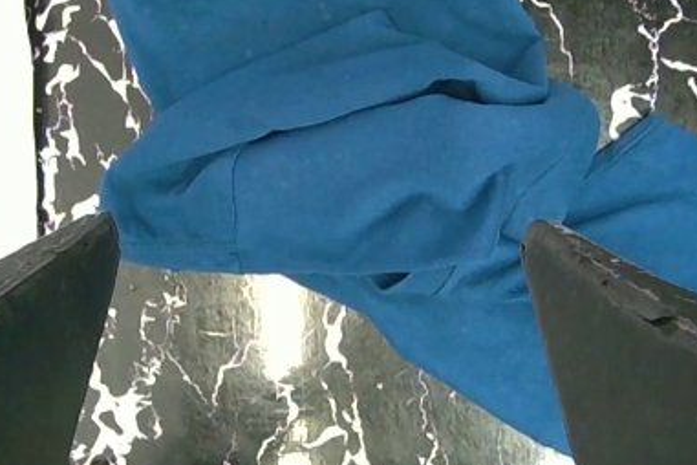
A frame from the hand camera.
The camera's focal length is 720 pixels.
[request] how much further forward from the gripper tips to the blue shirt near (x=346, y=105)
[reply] About 139 mm.
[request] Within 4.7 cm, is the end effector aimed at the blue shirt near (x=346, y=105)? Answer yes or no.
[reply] No.
